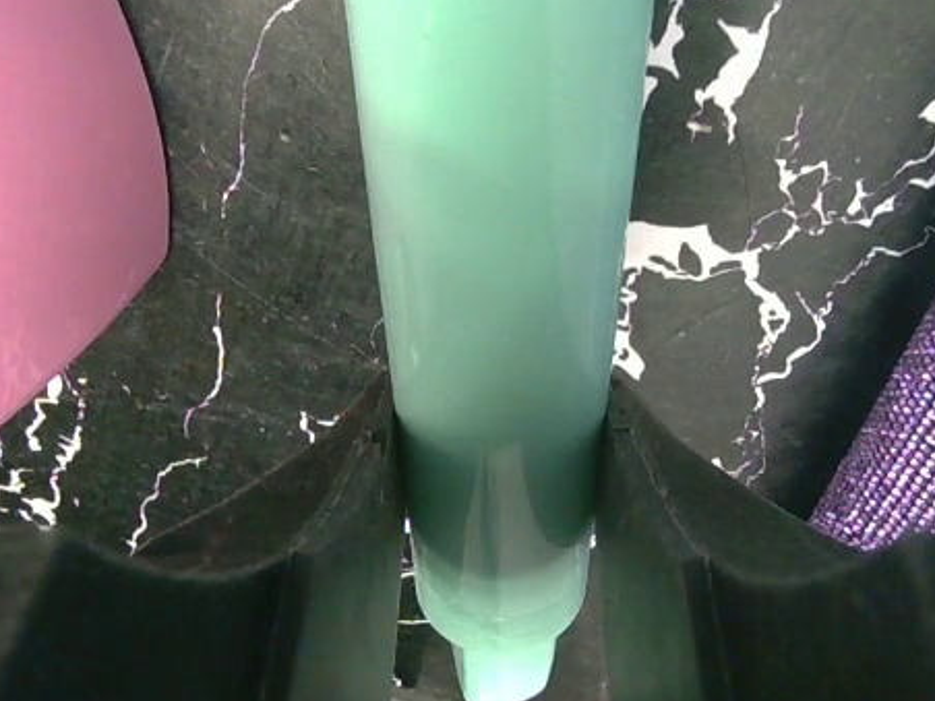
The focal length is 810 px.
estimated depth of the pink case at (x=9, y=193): 12.3 centimeters
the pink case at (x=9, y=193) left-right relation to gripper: Left
